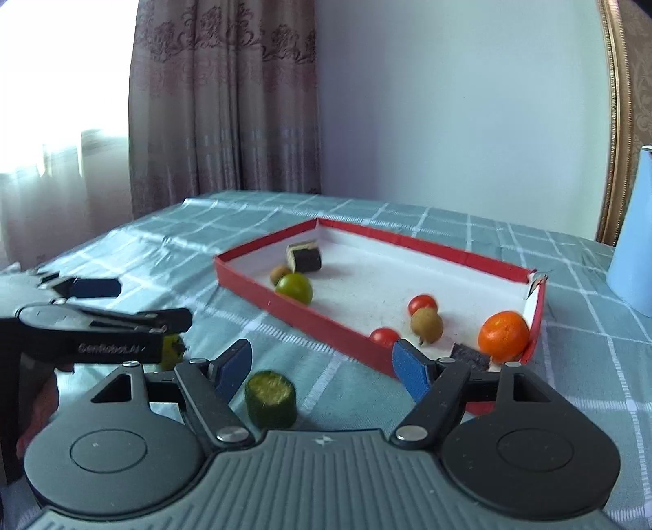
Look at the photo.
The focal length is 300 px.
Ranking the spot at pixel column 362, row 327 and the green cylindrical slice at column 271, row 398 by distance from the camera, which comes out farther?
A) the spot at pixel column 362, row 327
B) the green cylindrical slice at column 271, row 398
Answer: A)
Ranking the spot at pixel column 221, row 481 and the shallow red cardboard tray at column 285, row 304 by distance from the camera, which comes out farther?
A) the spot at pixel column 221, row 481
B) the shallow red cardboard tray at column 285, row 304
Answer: B)
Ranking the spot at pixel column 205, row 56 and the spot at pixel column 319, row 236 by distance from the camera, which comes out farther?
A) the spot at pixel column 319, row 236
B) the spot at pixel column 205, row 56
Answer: B)
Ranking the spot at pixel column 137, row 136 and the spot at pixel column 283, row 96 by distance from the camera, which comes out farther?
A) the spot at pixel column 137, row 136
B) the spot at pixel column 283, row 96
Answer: B)
